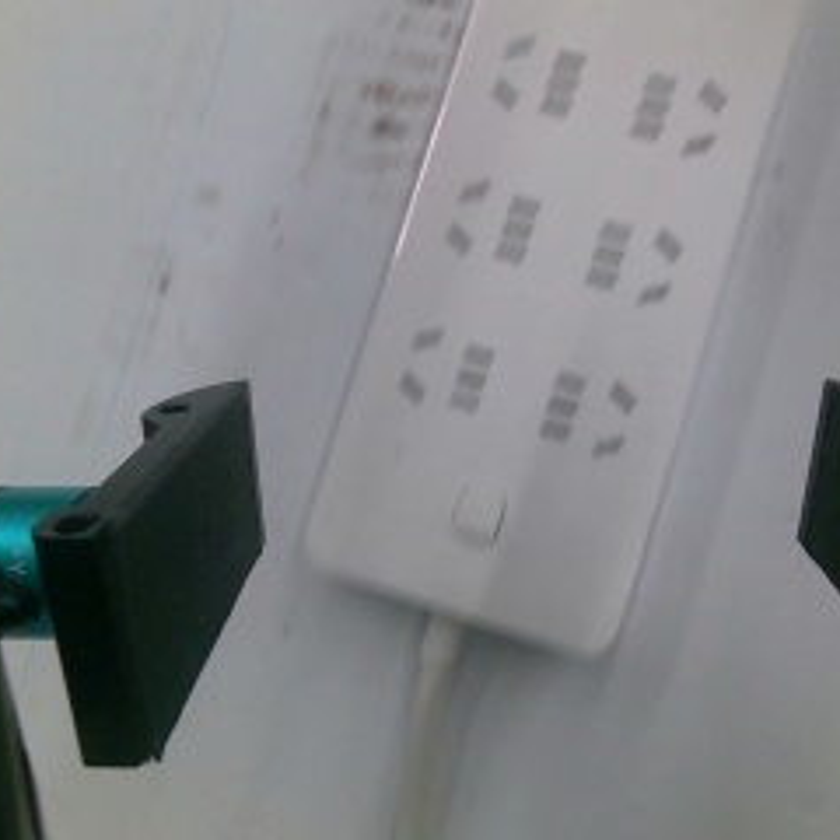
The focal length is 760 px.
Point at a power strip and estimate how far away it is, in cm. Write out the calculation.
Pixel: (505, 446)
Edge pixels: (404, 239), (704, 334)
Span in pixels = sqrt((704 - 404)^2 + (334 - 239)^2) = 315 px
Real span ≈ 8.4 cm
Depth = focal length * real span / span in pixels = 760 * 8.4 / 315 = 20.3 cm
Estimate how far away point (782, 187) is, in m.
0.227
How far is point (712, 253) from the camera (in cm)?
20.0
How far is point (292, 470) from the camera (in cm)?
23.3
